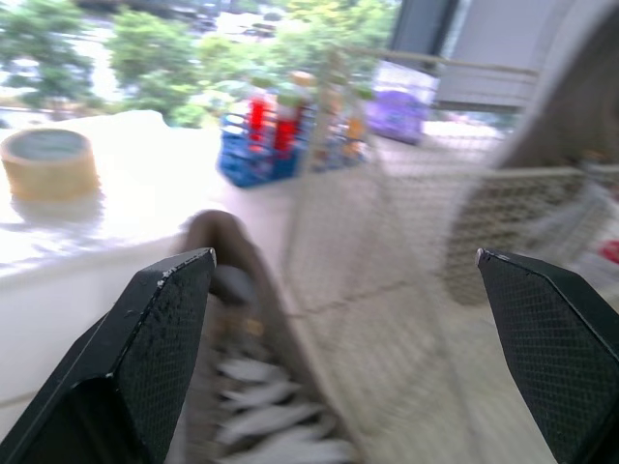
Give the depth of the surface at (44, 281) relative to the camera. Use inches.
Estimated at 11.3 inches.
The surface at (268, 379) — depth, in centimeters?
I'd estimate 20.7 centimeters.
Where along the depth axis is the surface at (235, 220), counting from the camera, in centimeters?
24.7 centimeters from the camera.
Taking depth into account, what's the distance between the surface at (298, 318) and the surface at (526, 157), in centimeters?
My estimate is 20.3 centimeters.
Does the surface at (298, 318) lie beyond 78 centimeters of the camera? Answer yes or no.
no
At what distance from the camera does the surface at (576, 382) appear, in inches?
Depth: 2.5 inches.
